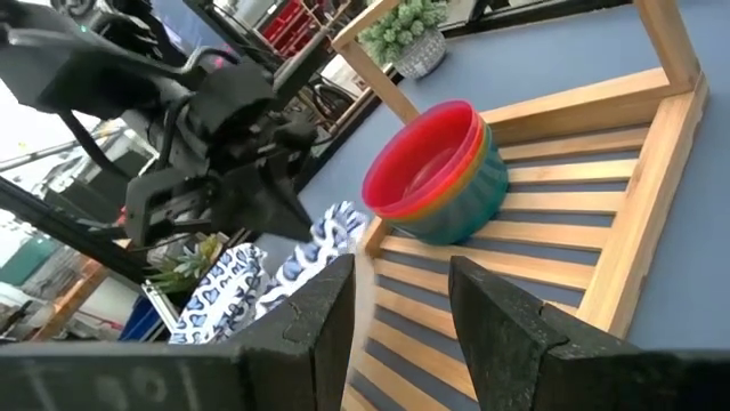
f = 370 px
Who is nearer to the camera, the spot at pixel (445, 54) or the spot at pixel (630, 18)?
Should be the spot at pixel (630, 18).
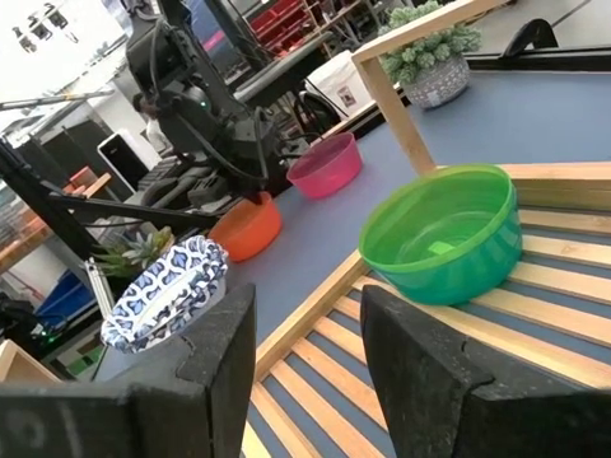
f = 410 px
Who is nearer to the camera, the spot at pixel (563, 79) or the spot at pixel (499, 354)?
Should be the spot at pixel (499, 354).
